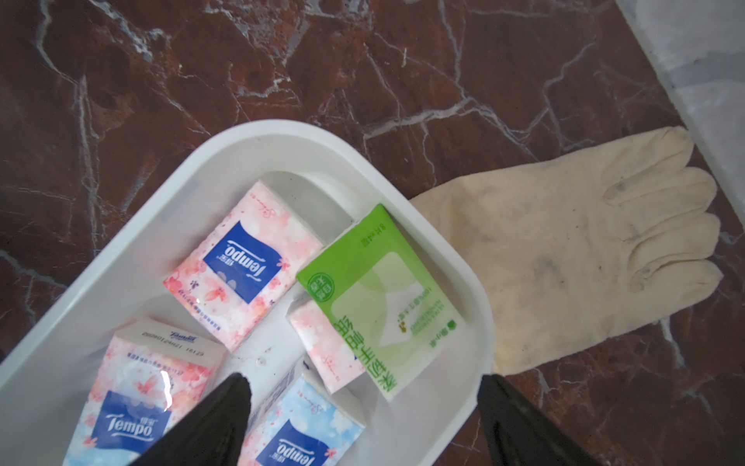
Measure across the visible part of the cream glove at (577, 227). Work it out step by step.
True size ~ 13.7 cm
Edges: (551, 160), (619, 334)
Apparent size = sqrt((619 - 551)**2 + (334 - 160)**2) = 187 px
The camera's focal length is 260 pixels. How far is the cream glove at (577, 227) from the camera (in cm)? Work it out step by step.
Depth = focal length * true size / apparent size = 260 * 13.7 / 187 = 19.0 cm
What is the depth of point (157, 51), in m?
0.159
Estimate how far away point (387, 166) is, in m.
0.180
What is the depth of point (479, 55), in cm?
18.6
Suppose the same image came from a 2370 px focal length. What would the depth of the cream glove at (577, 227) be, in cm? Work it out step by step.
Depth = focal length * true size / apparent size = 2370 * 13.7 / 187 = 173.6 cm
